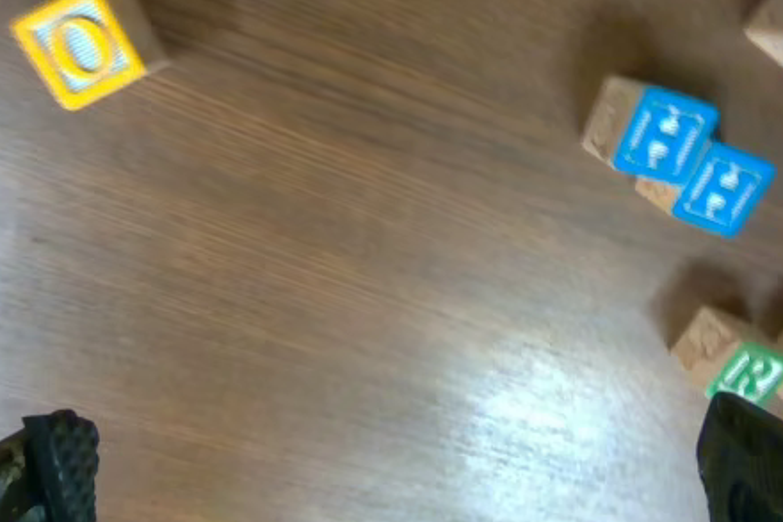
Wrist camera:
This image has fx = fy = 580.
- gripper has to go right for the yellow cube @ column 84, row 36? Reply YES or NO.
- NO
- How should the jaws travel relative to themselves to get to the blue cube @ column 673, row 122? I need it in centimeters.
- right: 10.4 centimetres; up: 1.9 centimetres; forward: 13.0 centimetres
- remaining gripper advance to the yellow cube @ column 84, row 36? I need it in centimeters.
- 11.9 centimetres
- In the wrist camera's image, what's the vertical gap between the yellow cube @ column 84, row 36 and the gripper's pointing direction? I need it in centimeters.
- up: 4.9 centimetres
